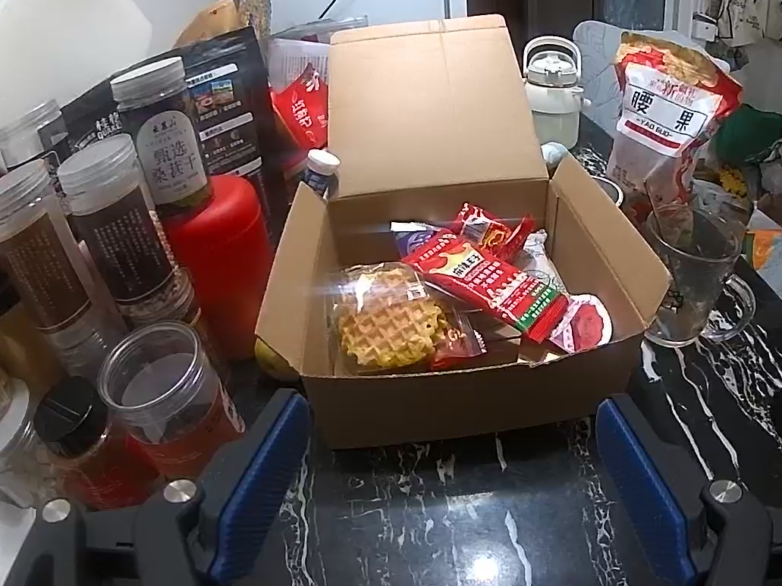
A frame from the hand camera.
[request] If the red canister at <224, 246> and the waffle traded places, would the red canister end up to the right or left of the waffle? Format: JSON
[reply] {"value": "right"}
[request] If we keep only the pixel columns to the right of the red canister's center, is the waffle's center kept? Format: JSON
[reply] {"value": "yes"}
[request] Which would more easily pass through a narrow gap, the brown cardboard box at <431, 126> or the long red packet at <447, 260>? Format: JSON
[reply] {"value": "the long red packet"}
